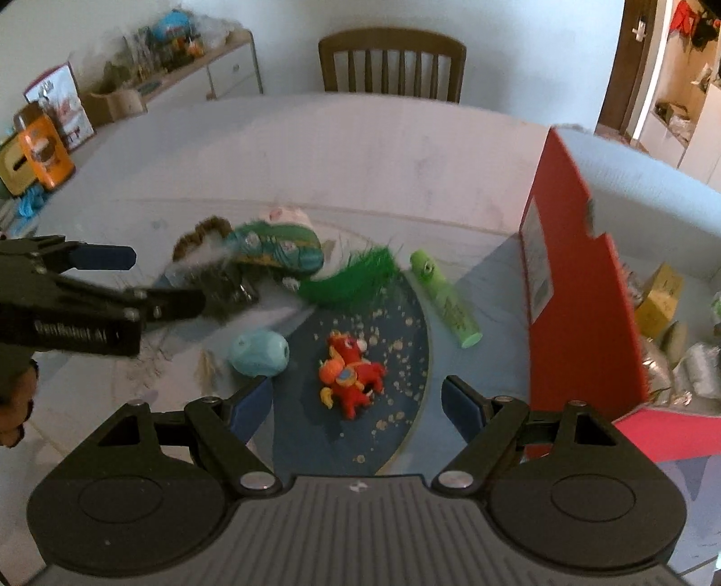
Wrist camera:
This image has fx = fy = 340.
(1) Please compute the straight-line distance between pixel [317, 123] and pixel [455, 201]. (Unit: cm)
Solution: 24.1 cm
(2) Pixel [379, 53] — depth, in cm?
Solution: 86.2 cm
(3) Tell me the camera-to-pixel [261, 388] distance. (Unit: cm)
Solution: 11.2 cm
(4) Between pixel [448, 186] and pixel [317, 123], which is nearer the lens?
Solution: pixel [448, 186]
